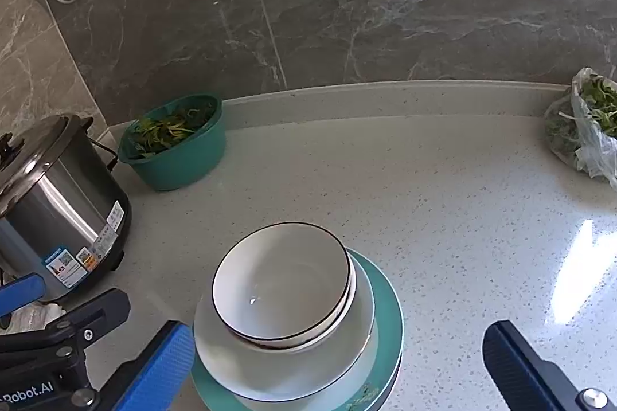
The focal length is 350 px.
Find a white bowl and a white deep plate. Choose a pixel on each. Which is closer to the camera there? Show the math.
White bowl: pixel (283, 284), depth ≈ 28.7 cm
White deep plate: pixel (251, 372), depth ≈ 24.0 cm
Depths: 24.0 < 28.7
Answer: white deep plate
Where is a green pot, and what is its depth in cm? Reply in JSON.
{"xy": [191, 160], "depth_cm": 48.8}
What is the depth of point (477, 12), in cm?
41.7
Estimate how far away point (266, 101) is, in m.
0.570
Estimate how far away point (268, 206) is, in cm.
46.7
